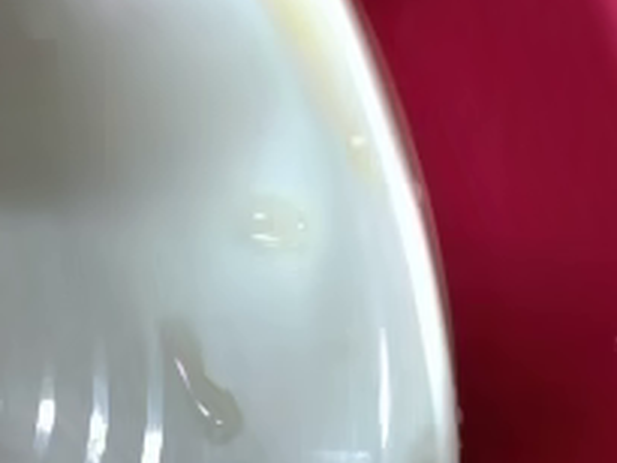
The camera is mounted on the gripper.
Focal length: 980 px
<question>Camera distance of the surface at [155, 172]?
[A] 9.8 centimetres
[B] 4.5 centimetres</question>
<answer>[A]</answer>
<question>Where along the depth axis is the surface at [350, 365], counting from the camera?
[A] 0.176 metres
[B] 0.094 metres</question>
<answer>[B]</answer>
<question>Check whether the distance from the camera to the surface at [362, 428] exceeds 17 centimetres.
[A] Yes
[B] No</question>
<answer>[B]</answer>
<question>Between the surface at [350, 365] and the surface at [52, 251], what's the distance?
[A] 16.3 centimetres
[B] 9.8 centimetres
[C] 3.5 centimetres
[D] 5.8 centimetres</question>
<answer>[C]</answer>
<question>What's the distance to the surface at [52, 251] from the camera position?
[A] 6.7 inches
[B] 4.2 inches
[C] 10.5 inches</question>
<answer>[B]</answer>
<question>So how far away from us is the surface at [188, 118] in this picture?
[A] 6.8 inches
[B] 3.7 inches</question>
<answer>[B]</answer>
